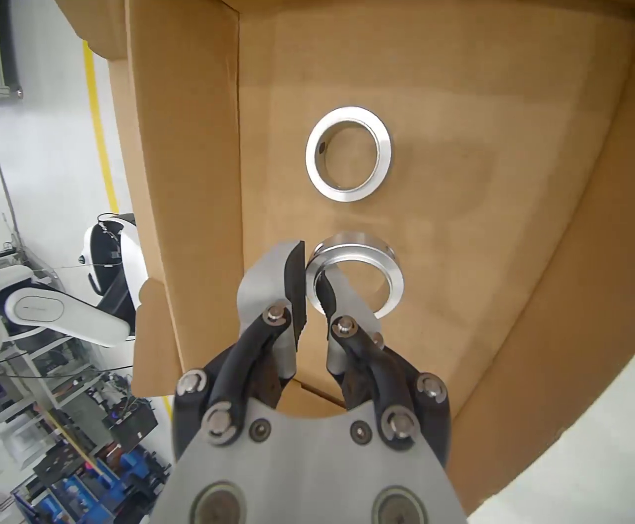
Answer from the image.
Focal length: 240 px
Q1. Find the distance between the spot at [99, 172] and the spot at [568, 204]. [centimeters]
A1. about 205.1 cm

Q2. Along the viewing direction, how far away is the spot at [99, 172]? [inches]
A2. about 56.4 in

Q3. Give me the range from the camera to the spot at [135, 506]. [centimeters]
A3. about 250.6 cm

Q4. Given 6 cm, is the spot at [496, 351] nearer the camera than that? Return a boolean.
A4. false

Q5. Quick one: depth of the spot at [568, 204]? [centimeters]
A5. about 10.4 cm

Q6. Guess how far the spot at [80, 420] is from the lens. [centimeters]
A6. about 259.8 cm

